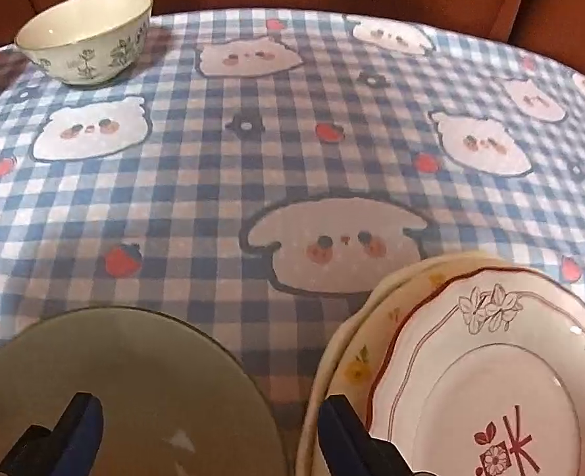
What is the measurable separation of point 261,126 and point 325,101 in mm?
67

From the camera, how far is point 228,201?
262 millimetres

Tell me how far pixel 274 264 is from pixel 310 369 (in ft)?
0.216

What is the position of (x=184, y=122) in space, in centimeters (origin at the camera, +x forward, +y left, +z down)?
(30.6, 8.2, -9.4)

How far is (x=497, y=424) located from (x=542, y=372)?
4.4cm

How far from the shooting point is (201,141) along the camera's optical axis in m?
0.294

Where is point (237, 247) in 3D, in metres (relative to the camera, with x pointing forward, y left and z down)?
(0.243, 0.033, 0.006)

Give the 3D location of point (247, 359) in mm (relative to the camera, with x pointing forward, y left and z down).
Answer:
(203, 22, 63)

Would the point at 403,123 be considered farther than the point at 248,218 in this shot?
Yes

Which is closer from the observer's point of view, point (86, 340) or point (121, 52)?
point (86, 340)

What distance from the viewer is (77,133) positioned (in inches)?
11.53

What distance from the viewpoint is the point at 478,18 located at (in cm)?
43.8

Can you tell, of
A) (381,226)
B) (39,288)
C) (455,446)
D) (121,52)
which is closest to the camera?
(455,446)

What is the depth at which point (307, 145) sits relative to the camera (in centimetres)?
30.1

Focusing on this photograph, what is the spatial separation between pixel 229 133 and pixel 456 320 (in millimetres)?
210

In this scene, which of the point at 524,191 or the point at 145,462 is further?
the point at 524,191

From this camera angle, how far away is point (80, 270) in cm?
22.1

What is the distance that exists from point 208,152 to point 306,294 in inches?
5.13

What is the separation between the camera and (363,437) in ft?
0.293

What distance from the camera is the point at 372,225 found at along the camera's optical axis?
264 millimetres

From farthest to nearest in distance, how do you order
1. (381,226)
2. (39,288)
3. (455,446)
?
(381,226), (39,288), (455,446)

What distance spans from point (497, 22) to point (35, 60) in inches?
20.97

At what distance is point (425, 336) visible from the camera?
0.167m
